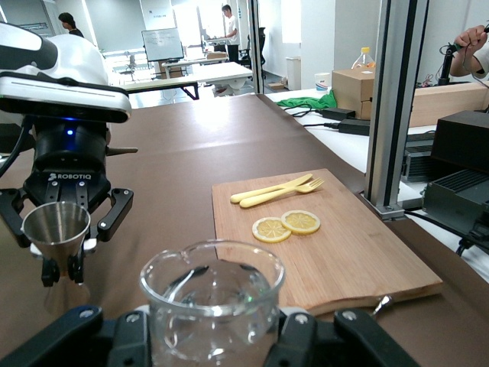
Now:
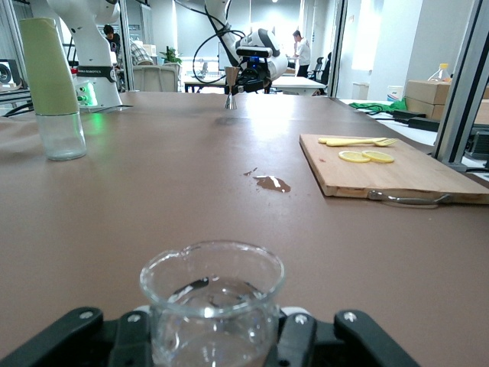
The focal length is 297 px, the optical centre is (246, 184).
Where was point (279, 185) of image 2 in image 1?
hidden
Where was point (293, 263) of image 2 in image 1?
out of view
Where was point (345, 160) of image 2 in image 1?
[260, 240]
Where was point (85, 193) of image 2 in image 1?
out of view
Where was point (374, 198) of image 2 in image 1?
hidden
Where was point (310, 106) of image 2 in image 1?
[236, 115]
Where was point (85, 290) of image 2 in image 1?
out of view
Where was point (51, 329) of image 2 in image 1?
on the gripper
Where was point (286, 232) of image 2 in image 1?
out of view
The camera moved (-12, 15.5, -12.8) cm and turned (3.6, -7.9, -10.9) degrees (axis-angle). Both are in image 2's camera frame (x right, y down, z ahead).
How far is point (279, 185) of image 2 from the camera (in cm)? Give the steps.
Same point in image 1: hidden, so can't triangulate
Depth ~ 46.1 cm
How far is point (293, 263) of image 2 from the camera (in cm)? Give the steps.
Same point in image 1: out of view, so can't triangulate
Depth ~ 28.2 cm
